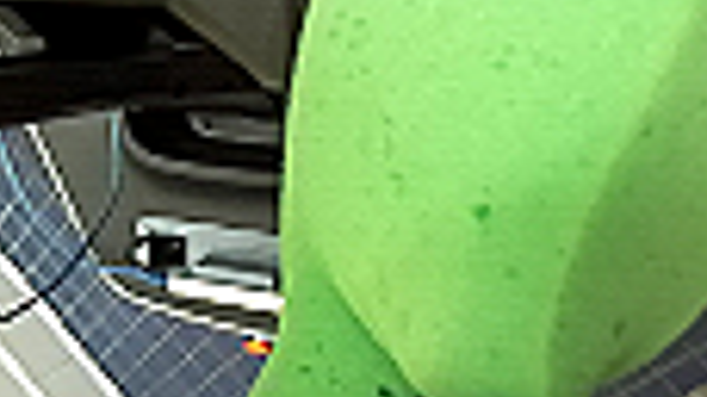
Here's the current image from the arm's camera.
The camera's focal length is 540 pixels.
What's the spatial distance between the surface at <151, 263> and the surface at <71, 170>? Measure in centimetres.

It comes to 12.2 centimetres.

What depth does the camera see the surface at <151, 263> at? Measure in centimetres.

Estimated at 49.1 centimetres.

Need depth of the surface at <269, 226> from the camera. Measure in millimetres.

Roughly 449 millimetres from the viewpoint.

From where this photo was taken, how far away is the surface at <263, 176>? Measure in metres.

Estimated at 0.406 metres.

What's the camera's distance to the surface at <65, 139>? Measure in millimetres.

I'd estimate 507 millimetres.

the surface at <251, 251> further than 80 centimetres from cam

no

